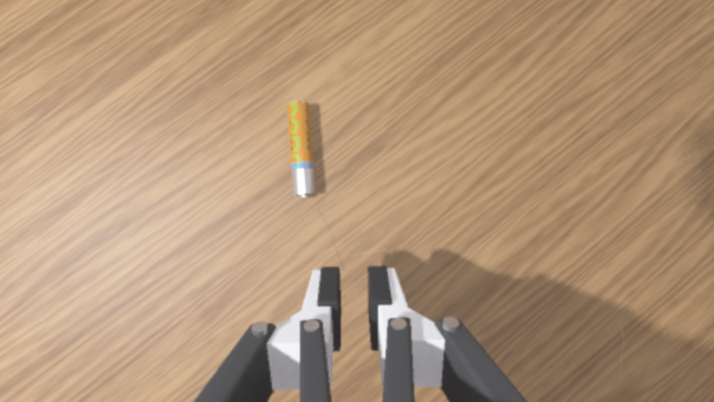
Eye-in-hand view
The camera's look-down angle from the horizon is 87°.
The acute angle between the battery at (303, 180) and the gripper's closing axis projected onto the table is 87°.
